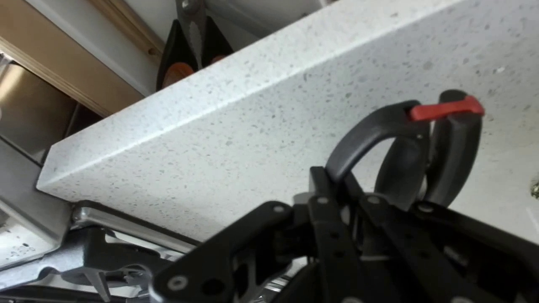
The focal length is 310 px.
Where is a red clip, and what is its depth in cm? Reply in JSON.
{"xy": [423, 112], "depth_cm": 13.6}
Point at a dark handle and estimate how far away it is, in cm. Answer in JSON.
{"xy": [386, 124], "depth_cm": 13.7}
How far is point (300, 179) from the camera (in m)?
0.240
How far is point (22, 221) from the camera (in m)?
0.213
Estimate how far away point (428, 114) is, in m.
0.136
